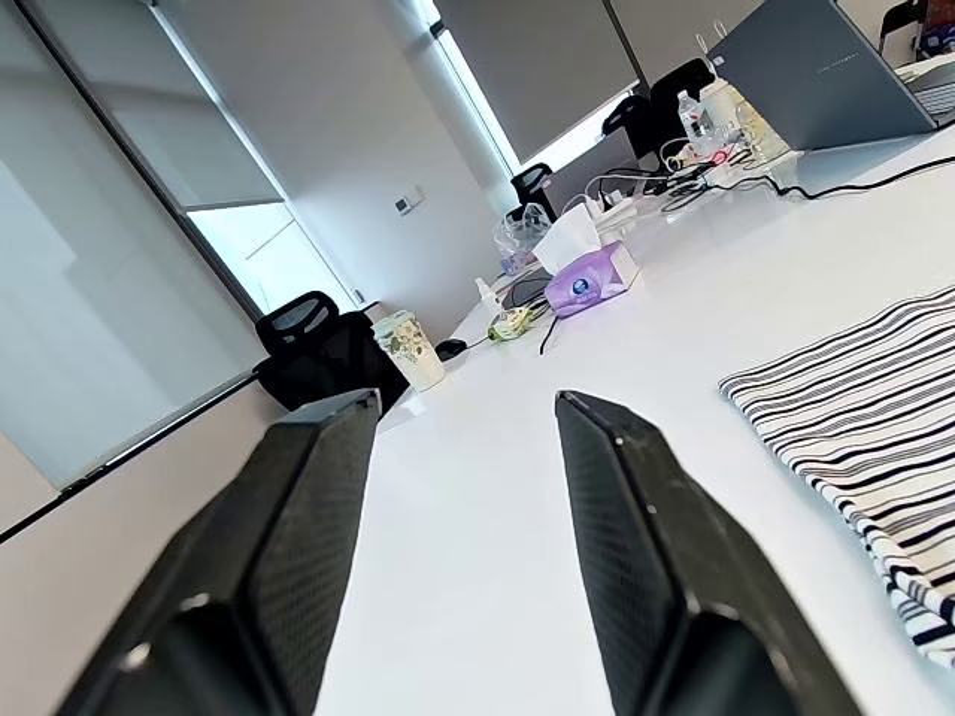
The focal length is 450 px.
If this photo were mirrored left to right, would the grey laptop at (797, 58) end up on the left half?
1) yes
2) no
1

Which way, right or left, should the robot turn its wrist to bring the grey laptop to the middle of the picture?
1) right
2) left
1

